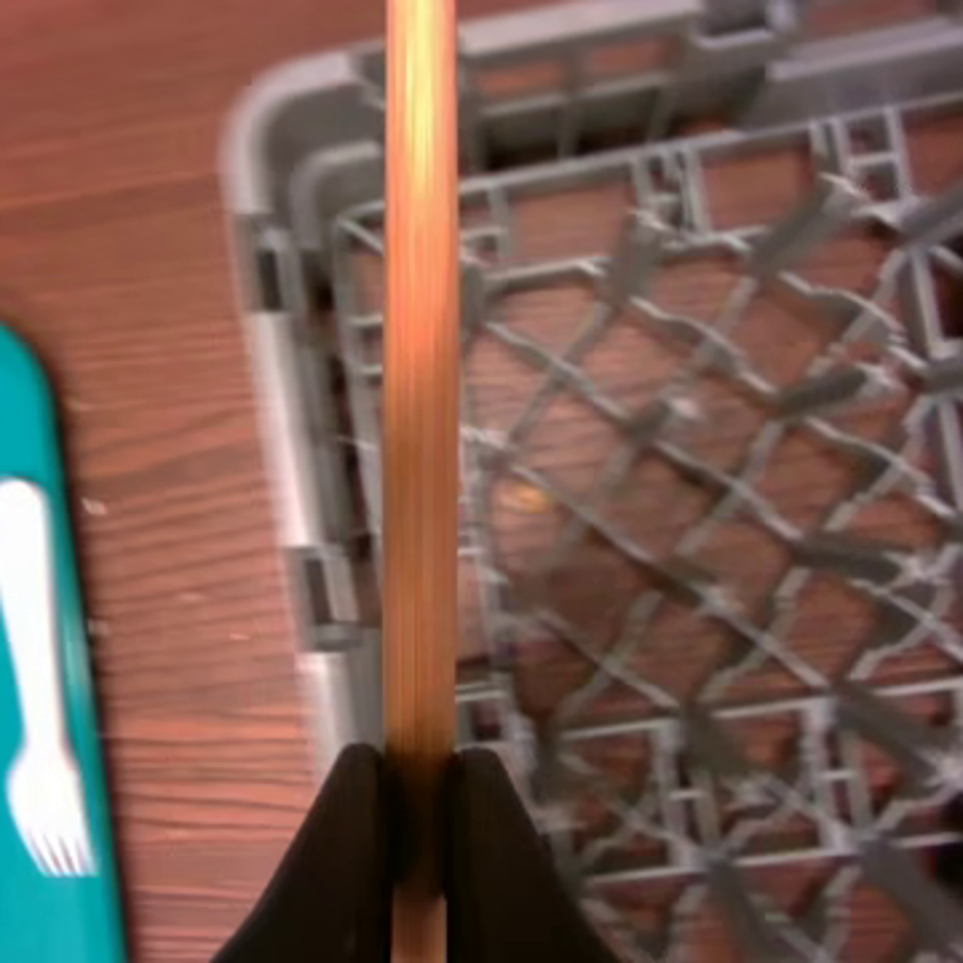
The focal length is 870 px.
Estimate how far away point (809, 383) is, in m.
0.306
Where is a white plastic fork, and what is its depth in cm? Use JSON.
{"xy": [44, 779], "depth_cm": 34.5}
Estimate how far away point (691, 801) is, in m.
0.310
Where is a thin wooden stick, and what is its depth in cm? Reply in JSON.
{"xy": [418, 397], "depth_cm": 8.8}
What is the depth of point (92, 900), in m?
0.344
